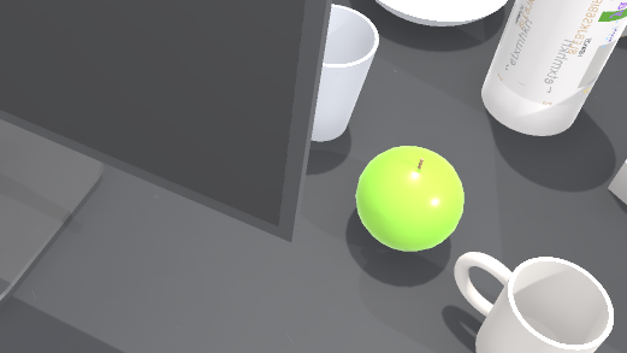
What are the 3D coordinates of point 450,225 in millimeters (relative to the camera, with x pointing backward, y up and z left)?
(-562, -36, -101)

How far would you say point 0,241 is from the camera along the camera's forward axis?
55.1 cm

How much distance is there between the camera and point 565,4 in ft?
1.92

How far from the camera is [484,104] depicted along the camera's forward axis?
0.71m

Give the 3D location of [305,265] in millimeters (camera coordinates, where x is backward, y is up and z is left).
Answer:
(-581, -69, 7)

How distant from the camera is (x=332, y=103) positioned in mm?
615

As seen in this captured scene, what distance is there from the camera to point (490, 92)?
697mm

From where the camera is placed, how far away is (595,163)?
26.77 inches

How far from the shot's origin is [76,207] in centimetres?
58.2

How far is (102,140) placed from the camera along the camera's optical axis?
434 mm

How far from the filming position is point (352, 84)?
60.3 cm

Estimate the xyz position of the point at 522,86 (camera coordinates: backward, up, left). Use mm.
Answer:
(-658, 79, -181)
